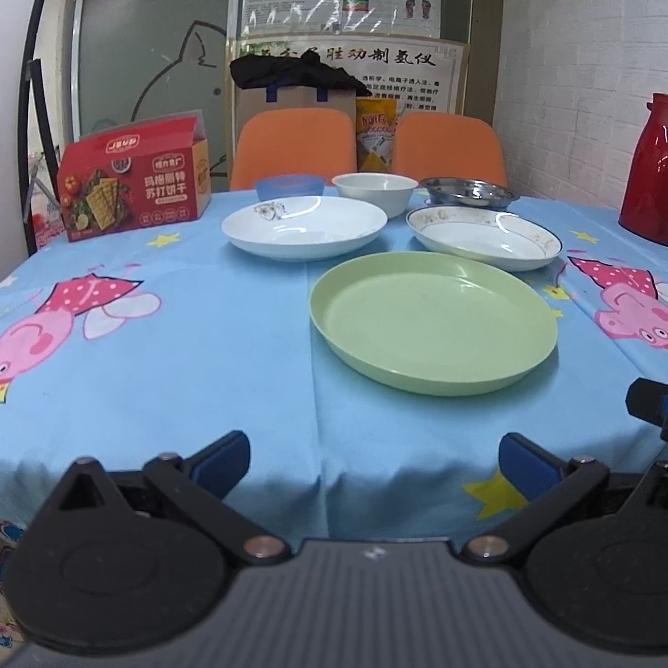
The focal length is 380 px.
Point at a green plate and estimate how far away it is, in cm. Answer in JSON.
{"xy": [433, 321], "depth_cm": 28.5}
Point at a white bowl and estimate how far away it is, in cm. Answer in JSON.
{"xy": [374, 190], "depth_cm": 44.4}
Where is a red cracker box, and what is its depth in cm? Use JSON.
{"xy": [130, 178], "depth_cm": 41.8}
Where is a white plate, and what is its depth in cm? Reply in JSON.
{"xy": [305, 226], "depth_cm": 45.0}
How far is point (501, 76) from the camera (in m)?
1.240
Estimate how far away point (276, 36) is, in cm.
109.4
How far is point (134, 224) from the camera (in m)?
0.456
